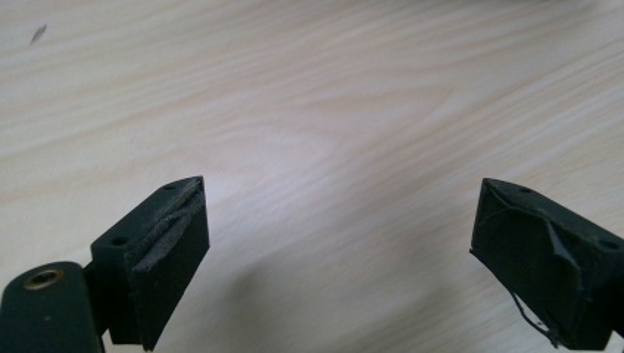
Farther one, the surface at x=342, y=125 or the surface at x=292, y=231? surface at x=342, y=125
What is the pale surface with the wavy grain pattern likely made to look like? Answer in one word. Wood
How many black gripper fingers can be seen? There are two black gripper fingers.
Say the depth of the tabletop at pixel x=309, y=111. Give it in mm. 148
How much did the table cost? Can't tell from the photo.
Work out how far the surface at x=252, y=68 is from the camera's viewpoint. Give it in mm. 165
